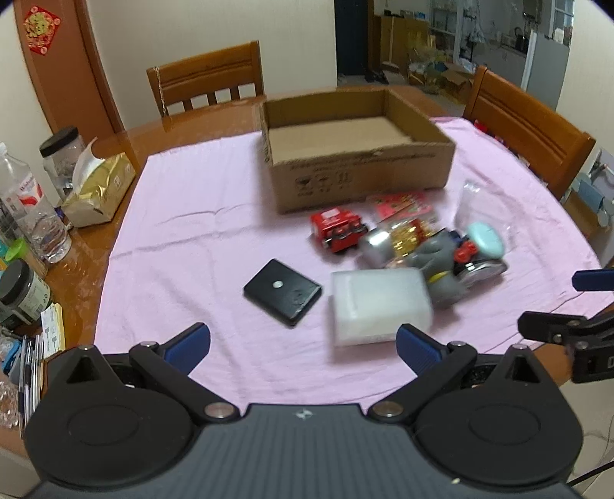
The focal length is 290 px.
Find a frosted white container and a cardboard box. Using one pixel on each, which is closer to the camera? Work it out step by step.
Frosted white container: at (374, 302), depth ≈ 23.0 cm
Cardboard box: at (363, 154), depth ≈ 31.2 cm
Depths: 23.0 < 31.2
Closer to the camera: frosted white container
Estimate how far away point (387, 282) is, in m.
0.240
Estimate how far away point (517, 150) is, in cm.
50.4
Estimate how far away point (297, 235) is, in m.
0.337
